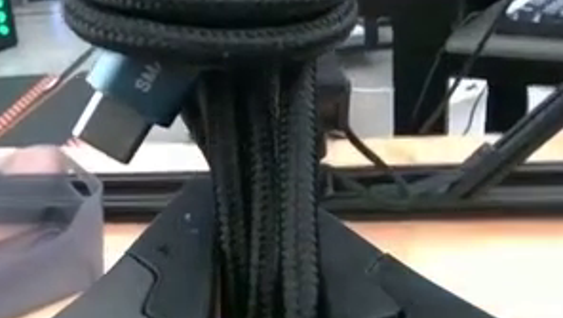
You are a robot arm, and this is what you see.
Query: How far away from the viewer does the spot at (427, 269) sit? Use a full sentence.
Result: The spot at (427, 269) has a depth from the camera of 51.6 cm.
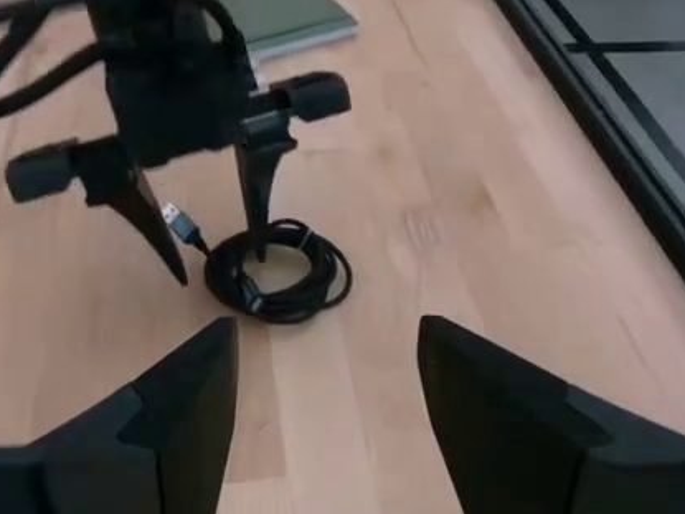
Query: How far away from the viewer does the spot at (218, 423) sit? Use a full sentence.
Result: The spot at (218, 423) has a depth from the camera of 8.3 cm.
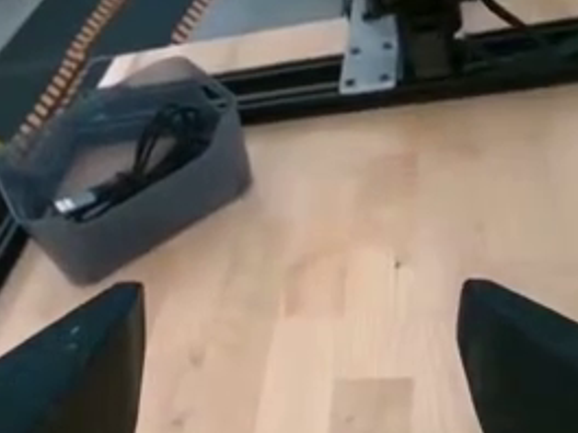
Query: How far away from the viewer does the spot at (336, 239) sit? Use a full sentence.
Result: The spot at (336, 239) has a depth from the camera of 53.9 cm.
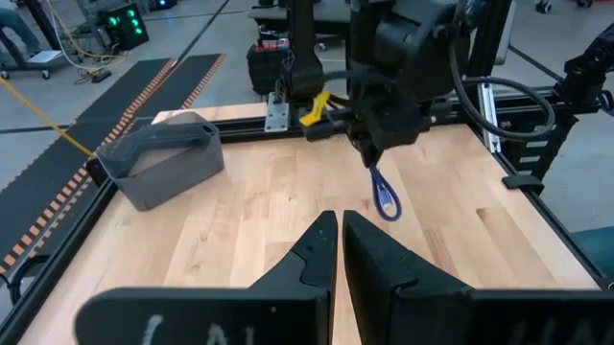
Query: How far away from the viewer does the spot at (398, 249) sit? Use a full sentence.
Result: The spot at (398, 249) has a depth from the camera of 7.5 cm.
